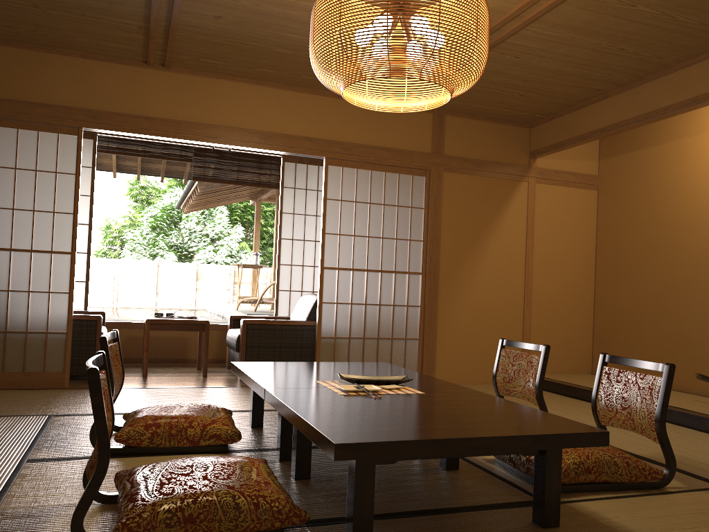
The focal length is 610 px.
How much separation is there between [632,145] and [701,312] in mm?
1729

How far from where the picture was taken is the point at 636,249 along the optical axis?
567 centimetres

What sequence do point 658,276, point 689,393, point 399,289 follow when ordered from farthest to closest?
point 399,289
point 658,276
point 689,393

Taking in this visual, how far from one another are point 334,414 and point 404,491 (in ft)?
1.80

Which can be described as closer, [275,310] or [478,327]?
[478,327]

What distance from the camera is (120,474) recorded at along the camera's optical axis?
220cm

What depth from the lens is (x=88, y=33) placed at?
423 cm

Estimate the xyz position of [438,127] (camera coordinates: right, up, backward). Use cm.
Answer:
(76, 136, -557)

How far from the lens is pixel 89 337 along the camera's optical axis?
16.1ft

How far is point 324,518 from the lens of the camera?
215cm

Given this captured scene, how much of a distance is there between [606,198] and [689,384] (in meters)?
1.96

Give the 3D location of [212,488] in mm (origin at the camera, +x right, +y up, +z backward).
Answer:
(-448, -662, -1931)

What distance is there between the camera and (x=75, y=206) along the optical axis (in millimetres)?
4564

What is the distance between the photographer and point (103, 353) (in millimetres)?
2194

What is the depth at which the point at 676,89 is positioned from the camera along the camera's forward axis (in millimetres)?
4321

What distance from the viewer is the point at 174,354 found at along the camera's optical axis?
6.40 m

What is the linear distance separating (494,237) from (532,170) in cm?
78

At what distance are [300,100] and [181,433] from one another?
3.19m

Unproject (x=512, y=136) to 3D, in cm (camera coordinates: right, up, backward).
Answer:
(150, 135, -585)

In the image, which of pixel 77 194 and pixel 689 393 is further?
pixel 689 393

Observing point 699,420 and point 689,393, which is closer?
point 699,420

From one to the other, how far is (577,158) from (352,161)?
237cm

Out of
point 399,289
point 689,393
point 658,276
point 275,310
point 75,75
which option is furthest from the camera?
point 399,289
